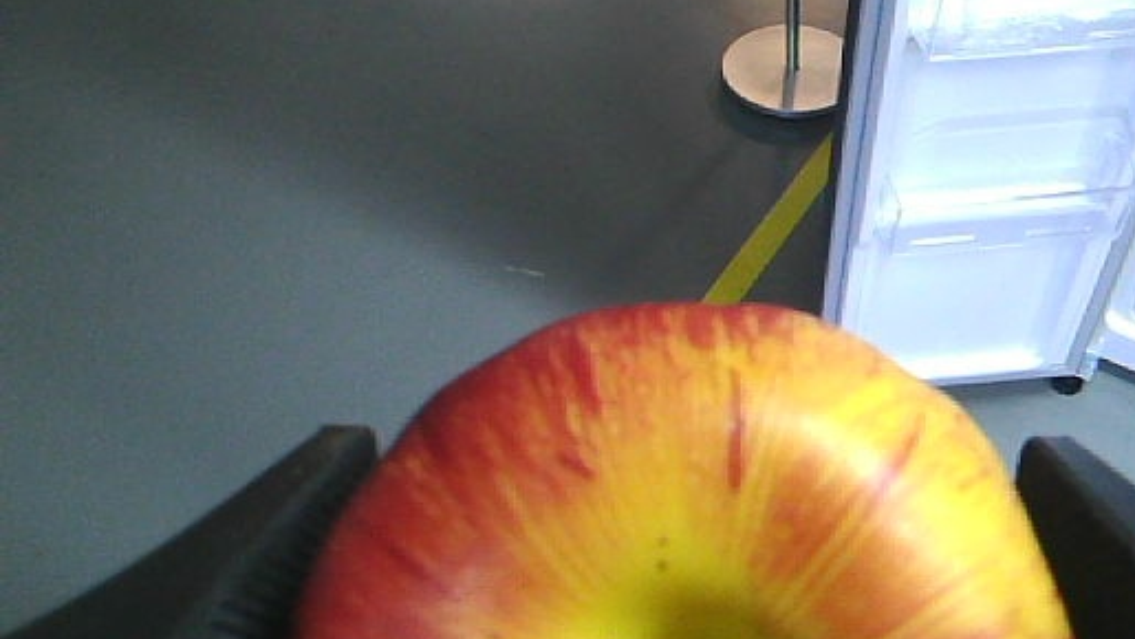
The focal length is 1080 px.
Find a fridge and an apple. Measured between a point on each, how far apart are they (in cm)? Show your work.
Fridge: at (1125, 131), depth ~ 119.5 cm
Apple: at (688, 554), depth ~ 8.9 cm
Offset in the image plane ~ 48.6 cm
Depth offset = 119.5 - 8.9 = 110.6 cm
Straight-line distance = sqrt(offset in the image plane**2 + depth offset**2) = sqrt(48.6**2 + 110.6**2) = 120.8 cm
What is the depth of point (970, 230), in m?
1.26
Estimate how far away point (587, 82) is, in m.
2.12
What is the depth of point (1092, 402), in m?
1.57
